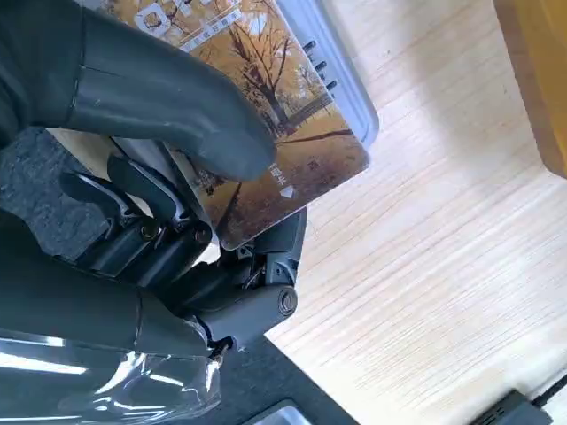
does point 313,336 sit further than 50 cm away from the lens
no
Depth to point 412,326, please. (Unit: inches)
It's roughly 10.3 in from the lens.
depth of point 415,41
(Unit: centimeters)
The depth is 17.4 cm.
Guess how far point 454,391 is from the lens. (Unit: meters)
Estimated at 0.312 m.
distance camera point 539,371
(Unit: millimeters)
It's about 329 mm away.
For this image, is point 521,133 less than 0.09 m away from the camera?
no
